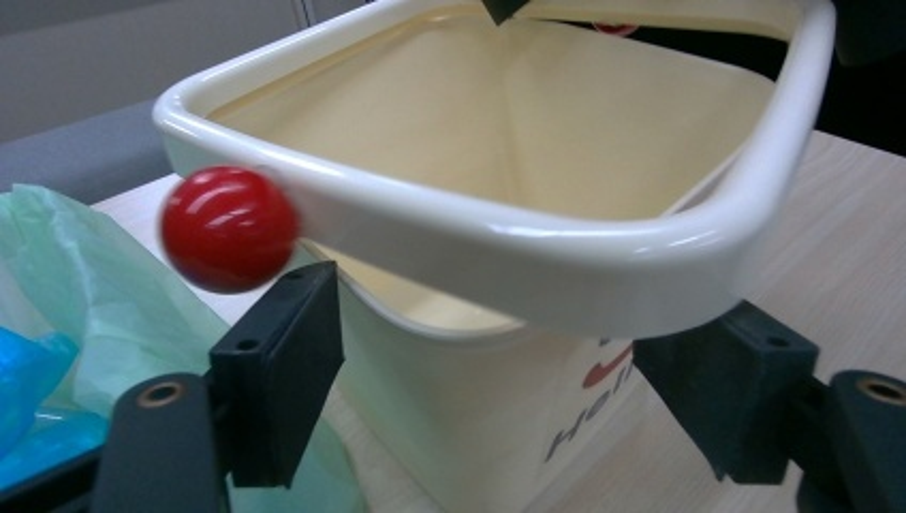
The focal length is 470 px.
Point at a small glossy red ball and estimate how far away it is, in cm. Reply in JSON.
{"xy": [229, 227], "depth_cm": 9.0}
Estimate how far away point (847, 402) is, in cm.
6.0
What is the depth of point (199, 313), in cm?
19.3
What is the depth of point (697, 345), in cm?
8.2
